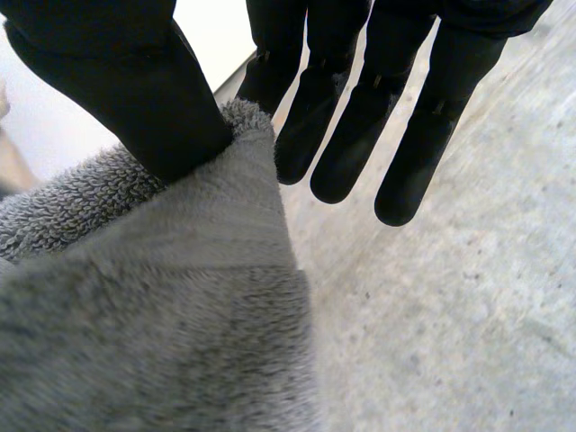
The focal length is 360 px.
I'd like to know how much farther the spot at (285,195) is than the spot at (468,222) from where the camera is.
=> 16.3 centimetres.
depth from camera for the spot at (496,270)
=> 56.6 centimetres.
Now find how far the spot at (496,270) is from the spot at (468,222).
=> 8.9 centimetres.
